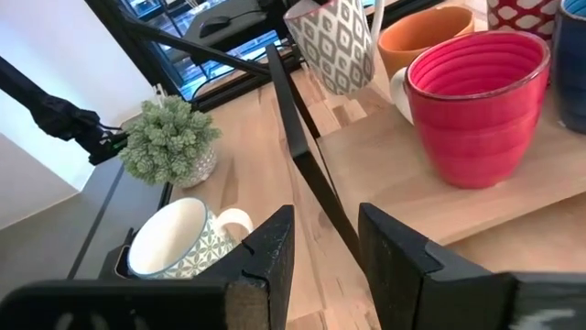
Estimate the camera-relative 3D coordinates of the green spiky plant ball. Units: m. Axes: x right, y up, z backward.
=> [-0.179, 0.046, -0.429]
